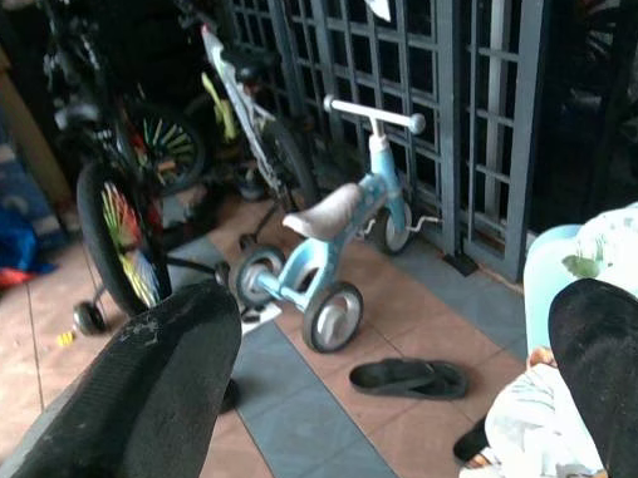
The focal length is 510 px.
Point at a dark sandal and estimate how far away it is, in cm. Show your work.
Pixel: (412, 378)
Edges: (351, 373), (467, 383)
Size in pixels = √((467 - 351)² + (383 - 373)²) = 116 px
True size ≈ 25.2 cm
Distance from the camera = focal length · true size / size in pixels = 510 · 25.2 / 116 = 110.8 cm
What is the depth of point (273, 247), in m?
1.313
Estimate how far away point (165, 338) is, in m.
0.071
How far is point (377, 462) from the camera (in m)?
0.989
